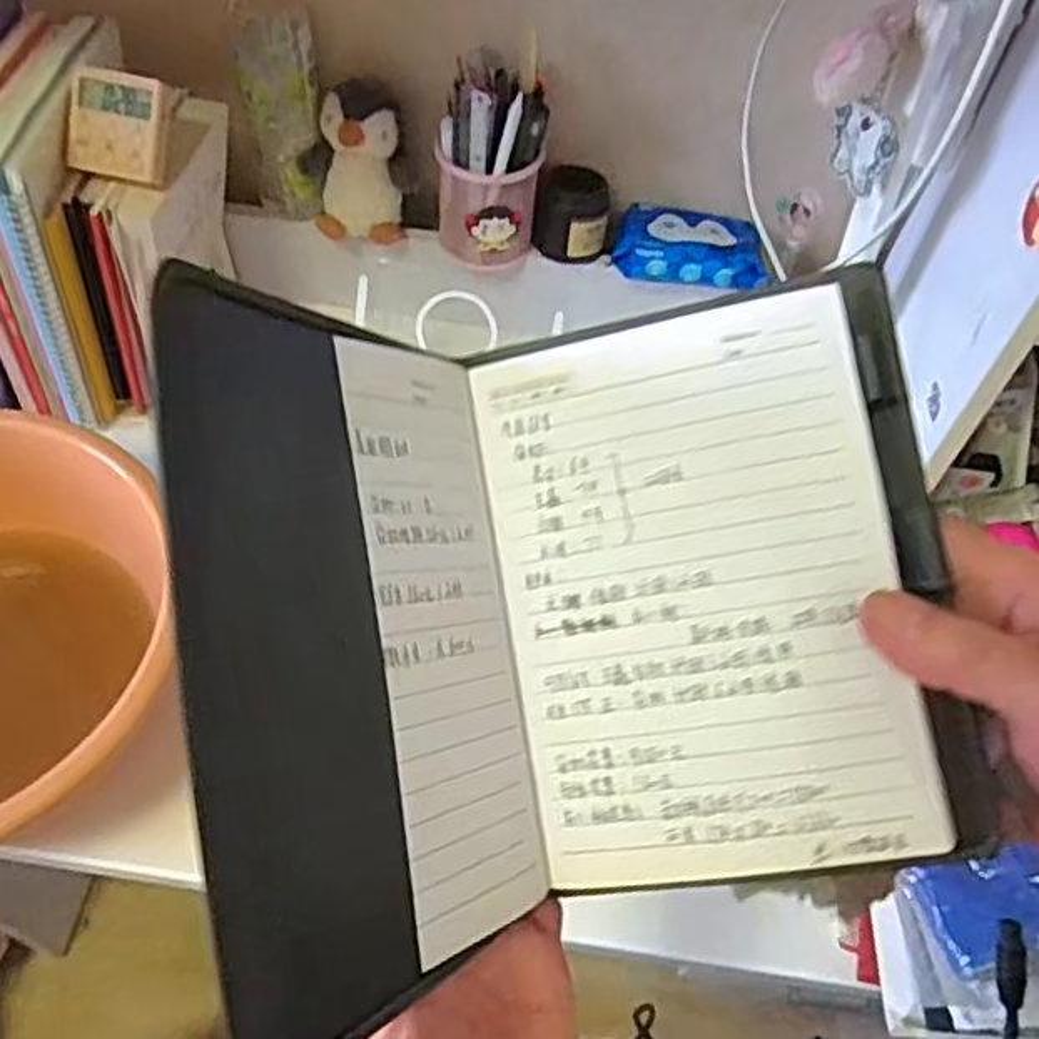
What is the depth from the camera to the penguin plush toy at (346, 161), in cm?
80.1
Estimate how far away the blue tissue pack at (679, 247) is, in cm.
81.9
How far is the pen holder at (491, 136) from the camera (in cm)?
78.6
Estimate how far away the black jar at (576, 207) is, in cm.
82.2
